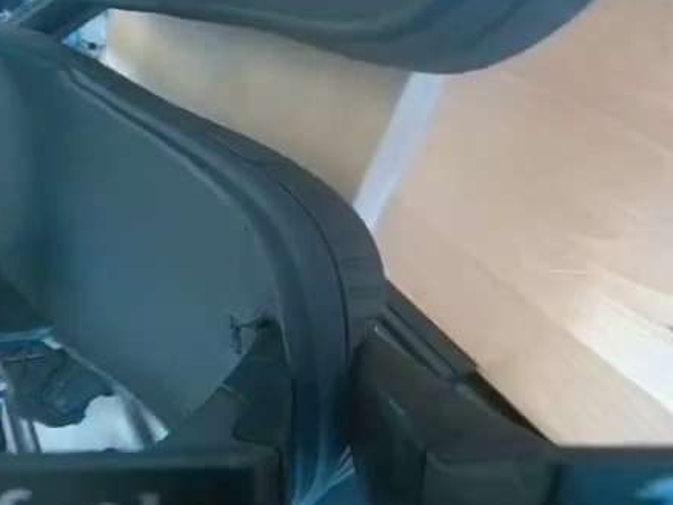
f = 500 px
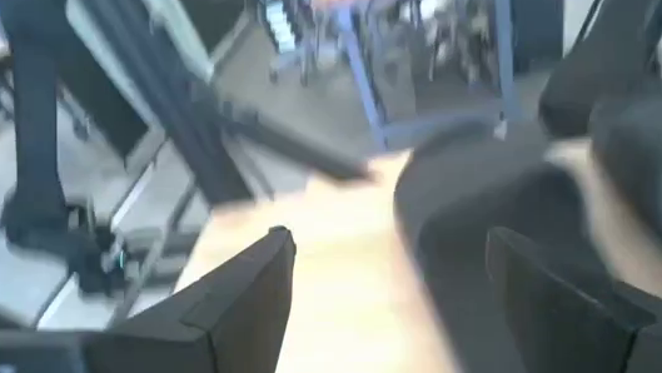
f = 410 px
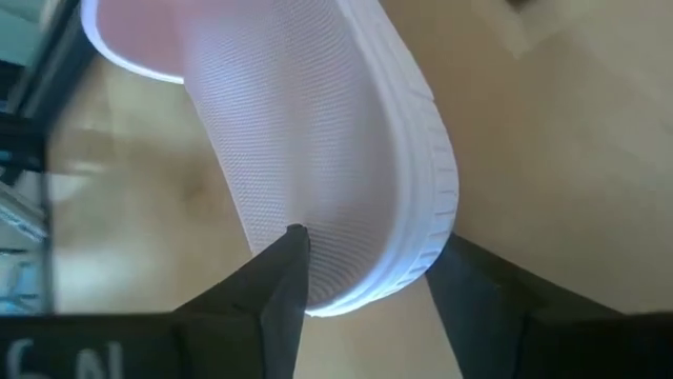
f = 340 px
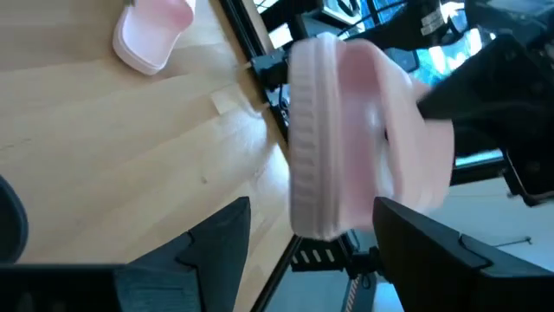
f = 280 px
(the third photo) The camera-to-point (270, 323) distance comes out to 2.4 in.
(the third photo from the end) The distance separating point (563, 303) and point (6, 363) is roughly 3.1 in.
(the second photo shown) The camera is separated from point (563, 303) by 2.8 in.
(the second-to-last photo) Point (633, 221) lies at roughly 2.9 in from the camera.
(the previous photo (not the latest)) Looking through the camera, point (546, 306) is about 2.4 in away.
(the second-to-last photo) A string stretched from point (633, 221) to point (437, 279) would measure 1.8 in.
